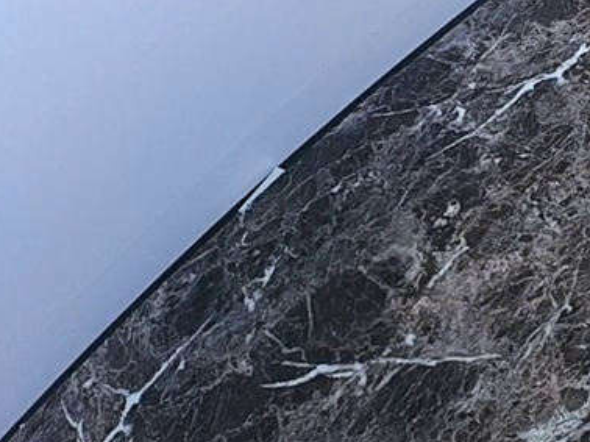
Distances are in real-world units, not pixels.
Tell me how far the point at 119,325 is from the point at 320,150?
257 millimetres

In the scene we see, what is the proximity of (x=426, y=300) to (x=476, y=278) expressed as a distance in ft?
0.125

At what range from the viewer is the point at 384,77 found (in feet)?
1.825

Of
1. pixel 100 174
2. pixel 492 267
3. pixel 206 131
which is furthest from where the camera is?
pixel 206 131

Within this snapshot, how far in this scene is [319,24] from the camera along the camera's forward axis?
49.7cm

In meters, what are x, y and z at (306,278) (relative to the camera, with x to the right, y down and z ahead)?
(0.009, 0.046, 0.423)

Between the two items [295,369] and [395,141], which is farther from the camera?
[395,141]

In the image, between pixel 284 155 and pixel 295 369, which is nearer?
pixel 295 369

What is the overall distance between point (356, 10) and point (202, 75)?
0.563ft

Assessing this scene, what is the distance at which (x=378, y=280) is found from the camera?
0.390m

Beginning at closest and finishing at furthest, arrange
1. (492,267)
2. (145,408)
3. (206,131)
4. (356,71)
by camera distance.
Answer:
(492,267), (145,408), (206,131), (356,71)

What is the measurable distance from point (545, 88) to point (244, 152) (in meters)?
0.288

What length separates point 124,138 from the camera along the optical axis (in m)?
0.451

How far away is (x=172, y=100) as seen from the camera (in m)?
0.460

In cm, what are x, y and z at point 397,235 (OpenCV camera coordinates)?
(7.8, 1.0, 40.6)

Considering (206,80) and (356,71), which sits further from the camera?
(356,71)

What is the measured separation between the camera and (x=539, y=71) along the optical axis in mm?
442

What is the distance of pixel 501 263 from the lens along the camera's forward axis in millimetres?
349

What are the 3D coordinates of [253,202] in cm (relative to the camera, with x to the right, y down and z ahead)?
(-3.9, -1.8, 50.8)

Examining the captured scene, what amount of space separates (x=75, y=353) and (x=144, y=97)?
10.51 inches

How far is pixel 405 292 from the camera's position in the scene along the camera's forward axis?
0.372 m

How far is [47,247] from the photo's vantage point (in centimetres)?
45.5

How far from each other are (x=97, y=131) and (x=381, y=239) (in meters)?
0.255
